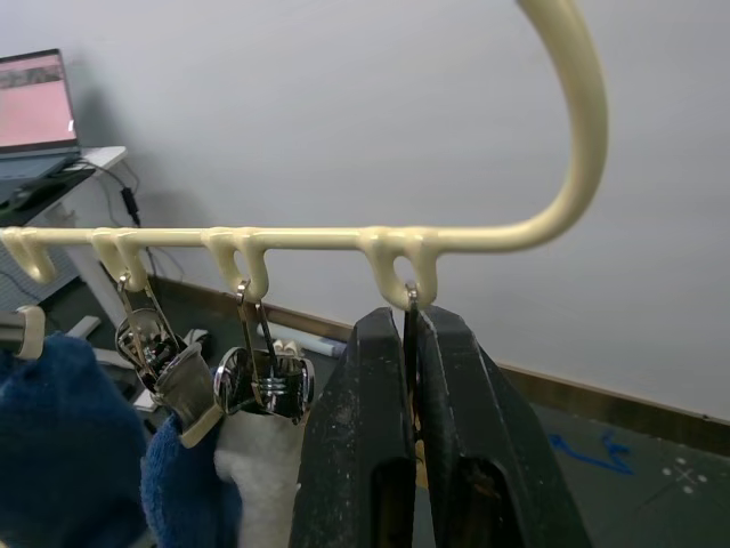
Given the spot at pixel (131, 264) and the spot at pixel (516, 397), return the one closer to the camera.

spot at pixel (516, 397)

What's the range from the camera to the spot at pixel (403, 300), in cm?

10

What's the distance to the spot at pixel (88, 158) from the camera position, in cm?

101

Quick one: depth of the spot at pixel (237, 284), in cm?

11

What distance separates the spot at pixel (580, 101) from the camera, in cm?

7

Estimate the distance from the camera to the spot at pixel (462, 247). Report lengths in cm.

9

